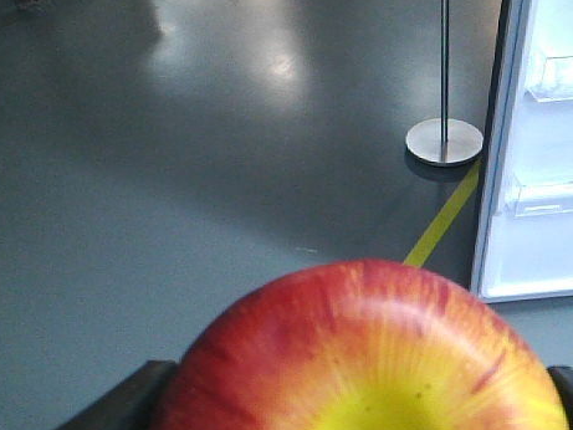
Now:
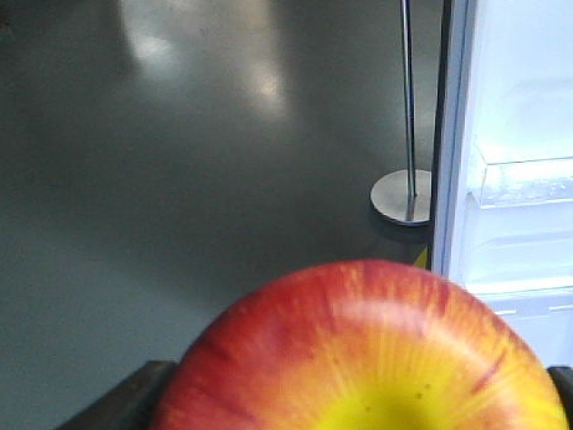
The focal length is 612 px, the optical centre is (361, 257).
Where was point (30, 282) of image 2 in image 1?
[99, 216]
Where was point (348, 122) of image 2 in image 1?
[378, 79]
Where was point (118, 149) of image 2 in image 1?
[165, 105]
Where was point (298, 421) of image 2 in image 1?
moved
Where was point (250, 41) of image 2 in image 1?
[278, 10]
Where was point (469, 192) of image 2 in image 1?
[526, 90]
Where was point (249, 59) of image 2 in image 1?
[279, 25]
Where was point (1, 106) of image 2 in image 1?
[49, 68]
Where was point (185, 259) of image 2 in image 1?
[239, 196]
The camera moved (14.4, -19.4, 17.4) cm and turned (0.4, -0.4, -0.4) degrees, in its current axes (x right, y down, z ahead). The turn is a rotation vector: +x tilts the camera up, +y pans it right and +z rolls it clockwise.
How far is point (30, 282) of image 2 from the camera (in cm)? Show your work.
Match in image 1: (99, 216)
Lens distortion: small
Corrected for the turn = (99, 216) rotated by (-0.4, 0.4, 0.4) degrees = (104, 219)
Shift in x = 104 - 30 = 74 px
Pixels from centre = 104 - 361 = -257 px
Depth = (focal length × move right - pixels from centre × move ahead) / shift = (612 × 14.4 - (-257) × 17.4) / 74 = (8812.8 - (-4471.8)) / 74 = 13284.6 / 74 = 179.5 cm
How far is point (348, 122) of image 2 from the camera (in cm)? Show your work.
Match in image 1: (378, 79)
Lens distortion: small
Corrected for the turn = (378, 79) rotated by (-0.4, 0.4, 0.4) degrees = (383, 84)
Shift in y = 84 - 122 = -38 px
Pixels from centre = 84 - 257 = -173 px
Depth = (focal length × move down - pixels from centre × move ahead) / shift = (612 × (-19.4) - (-173) × 17.4) / (-38) = (-11872.8 - (-3010.2)) / (-38) = -8862.6 / (-38) = 233.2 cm
